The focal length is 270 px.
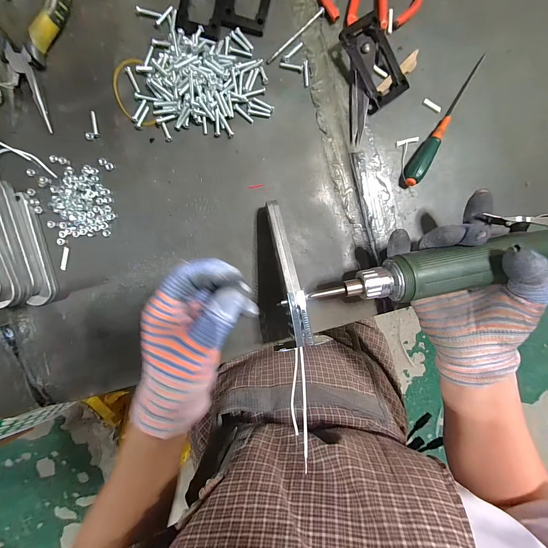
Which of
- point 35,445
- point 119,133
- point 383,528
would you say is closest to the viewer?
point 383,528

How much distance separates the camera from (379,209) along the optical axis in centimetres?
27.7

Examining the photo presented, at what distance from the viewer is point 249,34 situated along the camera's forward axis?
0.258 metres

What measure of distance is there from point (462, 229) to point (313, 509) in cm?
23.8

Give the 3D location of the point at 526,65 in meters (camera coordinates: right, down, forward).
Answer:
(0.263, -0.217, 0.277)

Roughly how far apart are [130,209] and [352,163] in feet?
0.759

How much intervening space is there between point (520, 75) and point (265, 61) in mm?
266

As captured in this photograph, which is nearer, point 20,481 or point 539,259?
point 539,259

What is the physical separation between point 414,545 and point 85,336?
1.057ft

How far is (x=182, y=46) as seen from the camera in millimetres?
244

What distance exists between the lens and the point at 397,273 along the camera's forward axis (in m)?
0.210

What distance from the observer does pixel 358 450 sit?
22.0cm

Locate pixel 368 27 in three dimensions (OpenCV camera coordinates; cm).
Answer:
(9.0, -23.3, 25.2)

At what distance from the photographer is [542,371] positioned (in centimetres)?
117.2

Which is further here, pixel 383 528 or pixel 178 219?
pixel 178 219

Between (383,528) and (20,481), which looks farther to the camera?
(20,481)

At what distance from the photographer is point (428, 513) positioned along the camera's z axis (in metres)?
0.174

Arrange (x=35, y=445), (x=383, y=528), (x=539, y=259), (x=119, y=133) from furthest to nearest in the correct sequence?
(x=35, y=445), (x=119, y=133), (x=539, y=259), (x=383, y=528)

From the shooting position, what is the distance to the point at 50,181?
26.3cm

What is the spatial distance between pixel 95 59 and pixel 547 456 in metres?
1.984

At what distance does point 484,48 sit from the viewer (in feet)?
0.883

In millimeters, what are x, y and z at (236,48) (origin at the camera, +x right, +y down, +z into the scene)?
(-37, -218, 257)

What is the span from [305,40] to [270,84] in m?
0.055
